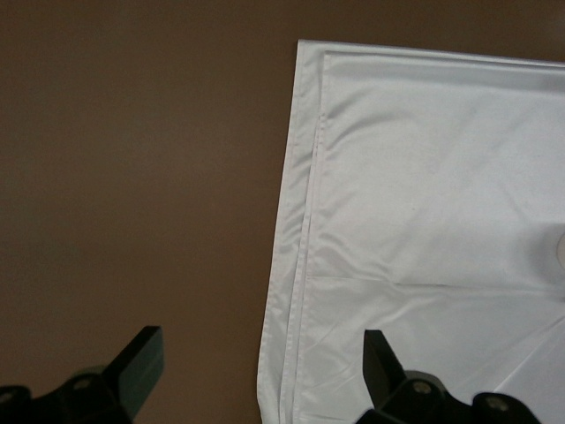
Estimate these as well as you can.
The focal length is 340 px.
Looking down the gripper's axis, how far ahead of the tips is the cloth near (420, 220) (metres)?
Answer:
Around 0.385 metres.
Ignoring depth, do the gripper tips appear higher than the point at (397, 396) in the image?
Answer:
Yes.
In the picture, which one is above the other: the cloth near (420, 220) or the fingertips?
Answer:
The cloth near (420, 220).
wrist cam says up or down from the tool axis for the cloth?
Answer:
Up.
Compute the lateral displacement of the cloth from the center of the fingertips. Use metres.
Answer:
Right by 0.226 metres.
